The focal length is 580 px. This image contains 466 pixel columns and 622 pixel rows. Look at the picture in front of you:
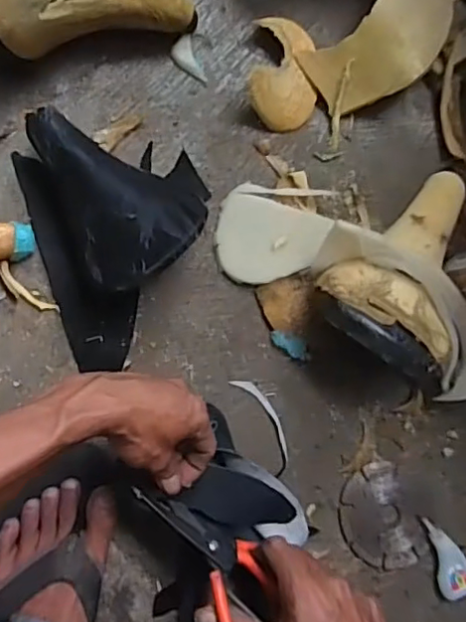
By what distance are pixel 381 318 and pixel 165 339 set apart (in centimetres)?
20.9

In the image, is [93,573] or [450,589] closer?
[93,573]

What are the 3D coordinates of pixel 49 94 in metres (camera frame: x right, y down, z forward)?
(-0.196, -0.230, 0.578)

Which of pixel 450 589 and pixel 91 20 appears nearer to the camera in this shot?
pixel 91 20

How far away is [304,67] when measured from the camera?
0.610 m

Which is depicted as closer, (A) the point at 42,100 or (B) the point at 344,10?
(A) the point at 42,100

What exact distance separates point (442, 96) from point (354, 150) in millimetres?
113

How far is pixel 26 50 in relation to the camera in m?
0.518

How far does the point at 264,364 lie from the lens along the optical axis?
616 millimetres

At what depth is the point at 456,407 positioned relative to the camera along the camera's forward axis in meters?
0.656

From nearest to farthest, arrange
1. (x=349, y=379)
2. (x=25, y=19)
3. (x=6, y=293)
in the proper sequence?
(x=25, y=19) < (x=6, y=293) < (x=349, y=379)

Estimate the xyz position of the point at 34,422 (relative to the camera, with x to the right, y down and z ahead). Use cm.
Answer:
(-13.6, 7.4, 38.9)

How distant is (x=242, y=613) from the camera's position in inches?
19.38

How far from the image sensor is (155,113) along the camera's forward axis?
1.969 feet

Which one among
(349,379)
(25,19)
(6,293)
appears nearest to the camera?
(25,19)

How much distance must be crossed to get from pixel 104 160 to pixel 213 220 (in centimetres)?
13.3

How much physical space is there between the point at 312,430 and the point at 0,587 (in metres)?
0.329

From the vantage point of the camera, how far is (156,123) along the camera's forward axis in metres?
0.600

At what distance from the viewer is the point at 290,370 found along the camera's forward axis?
621 millimetres

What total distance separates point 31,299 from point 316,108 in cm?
36.9

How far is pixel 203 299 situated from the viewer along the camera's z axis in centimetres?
60.8

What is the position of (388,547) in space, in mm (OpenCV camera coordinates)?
(150, 232, 634)

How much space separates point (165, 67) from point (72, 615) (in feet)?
1.757
